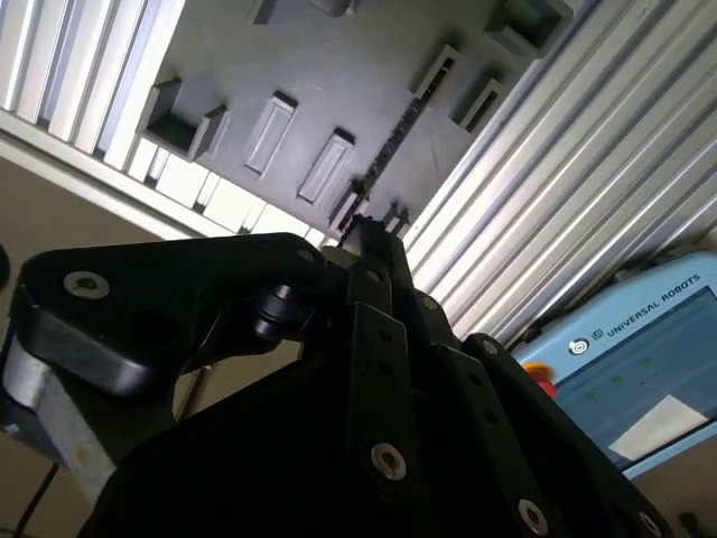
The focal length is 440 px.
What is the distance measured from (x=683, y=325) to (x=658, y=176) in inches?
5.08

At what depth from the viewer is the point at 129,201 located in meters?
0.348

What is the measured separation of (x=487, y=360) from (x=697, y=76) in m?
0.321

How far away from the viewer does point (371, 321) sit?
9.5 centimetres

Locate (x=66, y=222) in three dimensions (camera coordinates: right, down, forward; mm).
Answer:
(-235, -37, 354)

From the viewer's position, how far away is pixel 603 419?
421 millimetres

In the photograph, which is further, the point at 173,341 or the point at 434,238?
the point at 434,238

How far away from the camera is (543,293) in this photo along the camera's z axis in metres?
0.388

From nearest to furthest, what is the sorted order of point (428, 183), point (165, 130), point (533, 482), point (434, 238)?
1. point (533, 482)
2. point (165, 130)
3. point (428, 183)
4. point (434, 238)

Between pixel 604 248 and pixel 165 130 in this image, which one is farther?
pixel 604 248

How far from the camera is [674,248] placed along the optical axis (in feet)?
1.206

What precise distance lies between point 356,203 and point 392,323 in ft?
0.740

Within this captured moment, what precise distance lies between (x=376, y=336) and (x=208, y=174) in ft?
0.927

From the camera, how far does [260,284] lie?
0.101 meters

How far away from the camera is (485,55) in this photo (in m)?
0.289

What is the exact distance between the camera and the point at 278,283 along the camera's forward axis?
10.4cm

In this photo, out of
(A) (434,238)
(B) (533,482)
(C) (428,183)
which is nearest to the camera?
(B) (533,482)

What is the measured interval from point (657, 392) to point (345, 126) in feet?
1.210

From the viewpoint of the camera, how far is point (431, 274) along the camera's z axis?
37.8cm

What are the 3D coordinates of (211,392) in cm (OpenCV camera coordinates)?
(-16.8, 14.3, 50.8)

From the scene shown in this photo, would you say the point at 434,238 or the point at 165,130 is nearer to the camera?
the point at 165,130

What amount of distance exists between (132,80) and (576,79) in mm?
305

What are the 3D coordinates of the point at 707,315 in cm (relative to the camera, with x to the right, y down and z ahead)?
(29.0, 3.9, 36.3)
